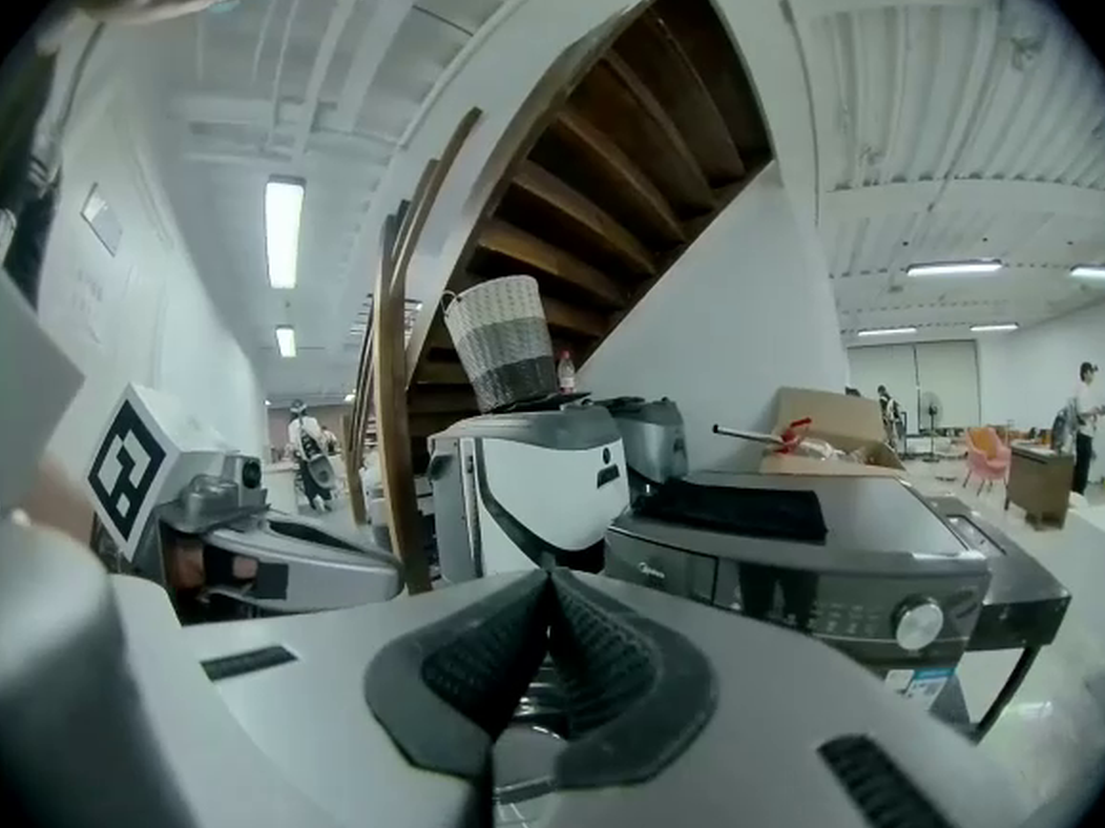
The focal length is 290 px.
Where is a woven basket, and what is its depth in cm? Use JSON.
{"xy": [495, 321], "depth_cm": 92.8}
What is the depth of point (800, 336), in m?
1.308
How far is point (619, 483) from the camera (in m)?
0.974
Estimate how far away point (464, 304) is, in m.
0.926
